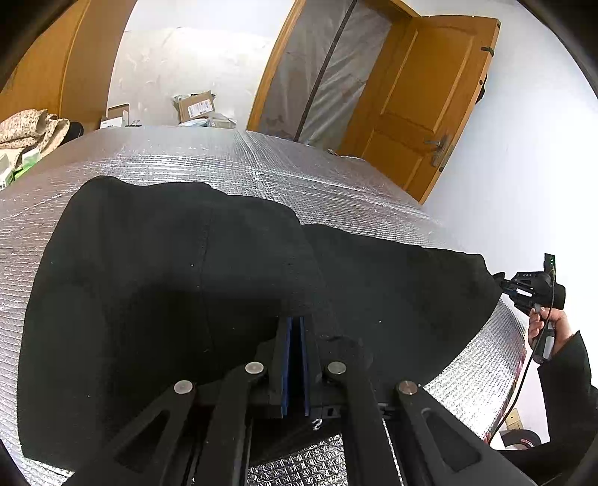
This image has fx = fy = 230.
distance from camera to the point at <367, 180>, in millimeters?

I'd estimate 508mm.

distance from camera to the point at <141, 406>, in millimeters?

I'd estimate 72mm.

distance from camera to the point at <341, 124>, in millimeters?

I'd estimate 1661mm.

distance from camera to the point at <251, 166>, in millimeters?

I'd estimate 326mm.

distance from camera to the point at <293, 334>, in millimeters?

I'd estimate 107mm.

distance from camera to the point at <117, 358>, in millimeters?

I'd estimate 77mm.

